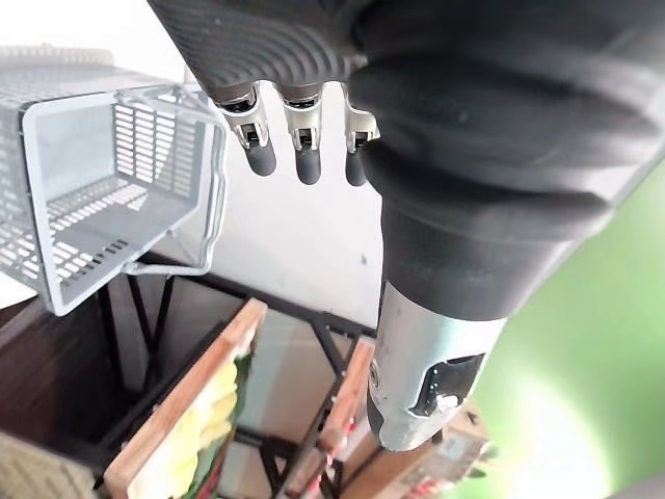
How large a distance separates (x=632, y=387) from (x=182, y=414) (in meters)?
1.333

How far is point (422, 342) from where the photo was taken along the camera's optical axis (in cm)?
9.2

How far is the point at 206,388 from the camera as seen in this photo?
0.817 metres

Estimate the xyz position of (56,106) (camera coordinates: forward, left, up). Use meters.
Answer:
(0.322, 0.297, 0.161)

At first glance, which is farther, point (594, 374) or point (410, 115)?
point (594, 374)

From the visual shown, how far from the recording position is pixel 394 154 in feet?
0.242

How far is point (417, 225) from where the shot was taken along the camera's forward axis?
7.6cm

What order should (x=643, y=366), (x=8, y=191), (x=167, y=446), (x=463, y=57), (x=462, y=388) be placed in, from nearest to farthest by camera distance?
(x=463, y=57) → (x=462, y=388) → (x=8, y=191) → (x=167, y=446) → (x=643, y=366)

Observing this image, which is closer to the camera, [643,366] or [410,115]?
[410,115]

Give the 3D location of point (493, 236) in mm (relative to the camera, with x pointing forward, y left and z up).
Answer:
(69, -34, 5)

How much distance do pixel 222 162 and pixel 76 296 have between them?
302mm

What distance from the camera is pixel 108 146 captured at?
1.942ft

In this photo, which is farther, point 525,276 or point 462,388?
point 462,388

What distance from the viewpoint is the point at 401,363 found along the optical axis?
0.100m

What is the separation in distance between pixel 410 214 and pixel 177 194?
67.9 centimetres

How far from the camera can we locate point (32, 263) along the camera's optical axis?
382 mm

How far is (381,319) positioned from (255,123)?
0.335ft

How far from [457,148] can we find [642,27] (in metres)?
0.033

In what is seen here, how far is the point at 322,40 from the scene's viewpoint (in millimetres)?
74

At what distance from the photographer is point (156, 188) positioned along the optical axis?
0.638 meters

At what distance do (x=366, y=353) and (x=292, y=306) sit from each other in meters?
0.299

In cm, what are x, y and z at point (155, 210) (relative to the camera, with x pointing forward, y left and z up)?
(59.2, 35.1, 9.4)

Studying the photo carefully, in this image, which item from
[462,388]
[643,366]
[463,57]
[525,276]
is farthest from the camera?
[643,366]
